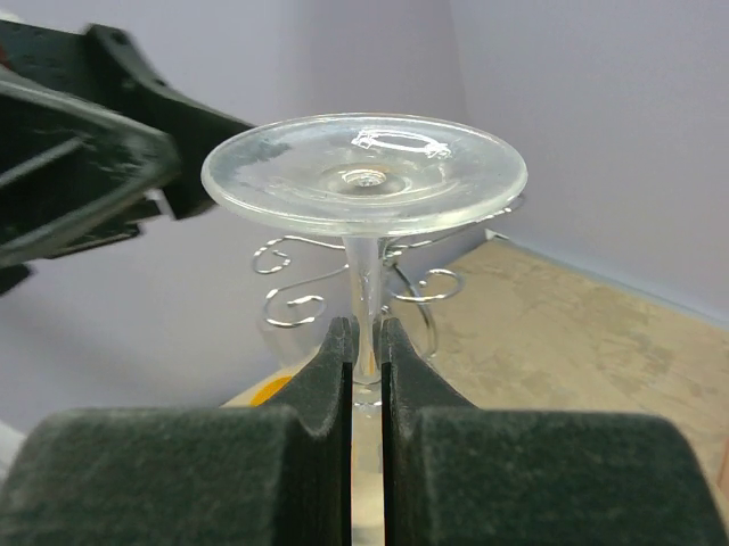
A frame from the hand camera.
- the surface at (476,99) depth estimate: 83.9 centimetres
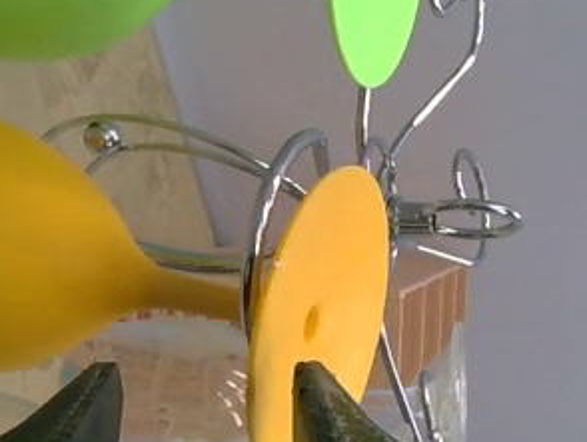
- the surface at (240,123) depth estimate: 81.2 centimetres
